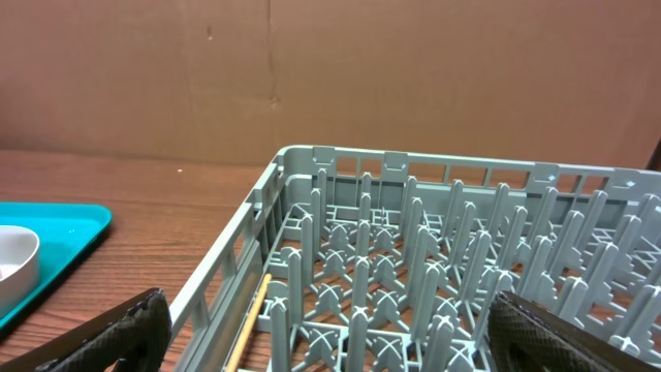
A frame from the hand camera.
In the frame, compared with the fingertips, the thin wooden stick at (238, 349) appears lower.
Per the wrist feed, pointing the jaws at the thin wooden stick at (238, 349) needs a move down.
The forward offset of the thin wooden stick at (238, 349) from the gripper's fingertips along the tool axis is 10.9 cm.
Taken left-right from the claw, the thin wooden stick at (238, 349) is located 7.0 cm left.
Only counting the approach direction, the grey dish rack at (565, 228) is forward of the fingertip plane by 23.8 cm.
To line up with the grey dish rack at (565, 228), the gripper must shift right.
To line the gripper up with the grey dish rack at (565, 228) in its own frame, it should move 25.7 cm right and 12.2 cm down.
